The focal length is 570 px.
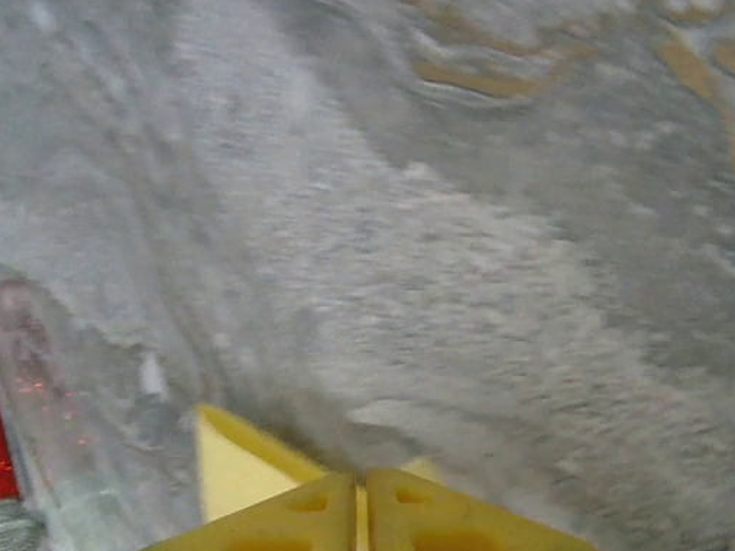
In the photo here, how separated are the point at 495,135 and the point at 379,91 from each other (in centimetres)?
2.9

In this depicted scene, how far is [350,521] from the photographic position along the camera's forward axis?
0.072 m

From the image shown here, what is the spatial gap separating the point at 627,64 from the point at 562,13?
13 millimetres

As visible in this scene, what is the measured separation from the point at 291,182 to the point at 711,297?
91mm

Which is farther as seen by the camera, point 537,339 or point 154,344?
point 154,344

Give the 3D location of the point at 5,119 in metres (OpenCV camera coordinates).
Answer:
(-0.211, -0.091, 0.323)

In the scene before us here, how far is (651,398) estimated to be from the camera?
0.265 feet

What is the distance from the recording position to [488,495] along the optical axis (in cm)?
10.3

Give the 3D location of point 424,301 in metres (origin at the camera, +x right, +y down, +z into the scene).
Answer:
(0.011, 0.005, 0.109)

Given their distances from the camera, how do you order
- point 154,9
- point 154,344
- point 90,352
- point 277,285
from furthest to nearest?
point 90,352, point 154,344, point 154,9, point 277,285

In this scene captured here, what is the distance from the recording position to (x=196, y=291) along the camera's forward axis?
0.176 meters

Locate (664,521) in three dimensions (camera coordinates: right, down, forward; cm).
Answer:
(4.3, 3.6, 8.1)

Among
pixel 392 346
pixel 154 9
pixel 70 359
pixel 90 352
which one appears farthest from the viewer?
pixel 70 359

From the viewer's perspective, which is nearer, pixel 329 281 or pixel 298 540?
pixel 298 540

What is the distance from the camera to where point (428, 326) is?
10.9 centimetres

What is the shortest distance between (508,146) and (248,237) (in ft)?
0.265

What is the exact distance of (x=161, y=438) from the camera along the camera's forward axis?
207mm

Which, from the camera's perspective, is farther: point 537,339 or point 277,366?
point 277,366

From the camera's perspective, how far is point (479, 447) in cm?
10.3

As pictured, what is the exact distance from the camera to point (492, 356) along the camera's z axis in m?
0.099

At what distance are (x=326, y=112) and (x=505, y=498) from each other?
8.6 centimetres

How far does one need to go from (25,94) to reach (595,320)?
31.0cm

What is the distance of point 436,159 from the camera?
104 mm
